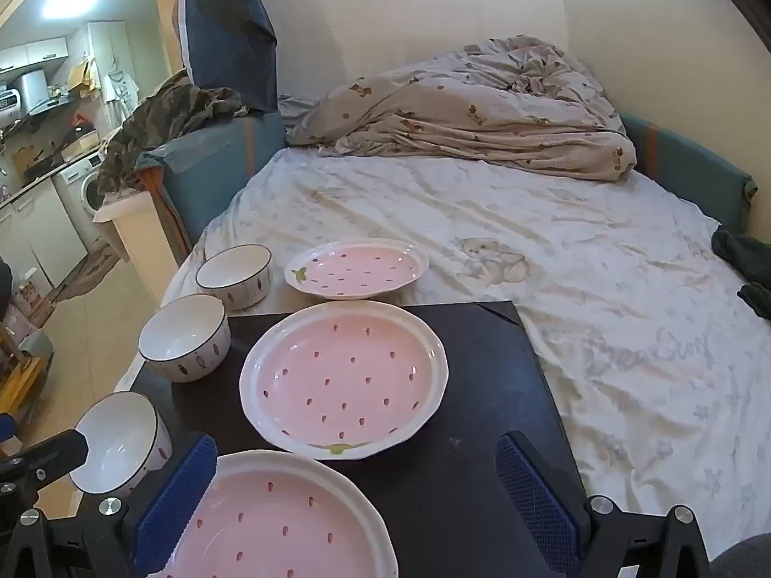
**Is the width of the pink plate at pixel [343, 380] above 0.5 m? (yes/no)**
no

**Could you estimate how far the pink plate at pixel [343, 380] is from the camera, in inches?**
Its depth is about 13.4 in.

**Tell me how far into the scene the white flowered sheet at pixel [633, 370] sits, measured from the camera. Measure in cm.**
Looks like 27.3 cm.

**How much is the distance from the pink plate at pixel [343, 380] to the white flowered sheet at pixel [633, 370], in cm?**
31.8 cm or so.

